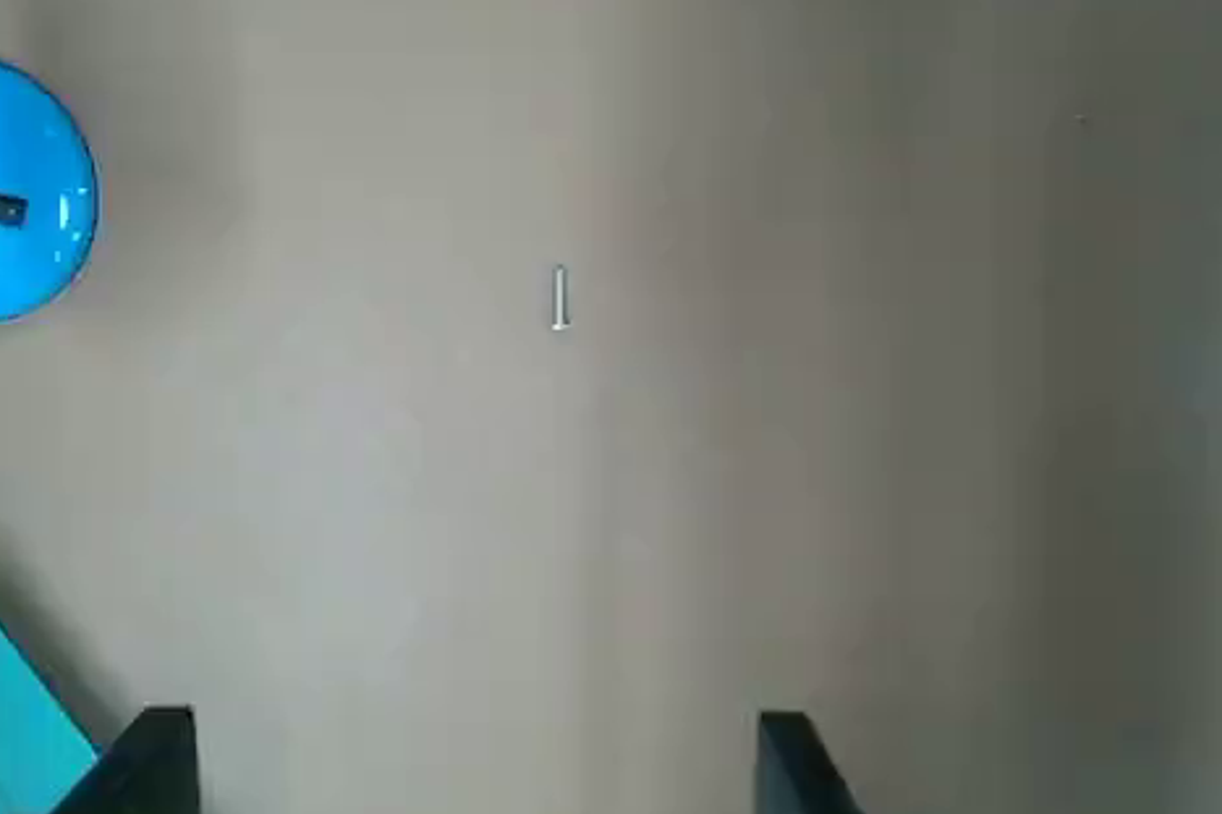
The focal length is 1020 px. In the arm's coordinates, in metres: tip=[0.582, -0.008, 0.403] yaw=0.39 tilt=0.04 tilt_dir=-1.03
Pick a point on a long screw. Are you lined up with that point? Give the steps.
Long screw: at (561, 297)
Where the gripper would land: (528, 368)
Offset right in the image: about 0.019 m
Offset up in the image: about 0.040 m
Image right, in the arm's axes = (cos(yaw), sin(yaw)) = (cos(0.39), sin(0.39)) = (0.925, 0.380)
Image up, in the arm's axes = (-sin(yaw), cos(yaw)) = (-0.380, 0.925)
Move = offset right * image right + offset up * image up = 0.019 * (0.925, 0.380) + 0.040 * (-0.380, 0.925) = (0.002, 0.044) m
New position = tip + move = (0.582, -0.008) + (0.002, 0.044) = (0.584, 0.036) m
Distance to move = sqrt(0.002^2 + 0.044^2) = 0.044 m
Lined up (within 0.02 m)? 0.044 >= 0.02, so no
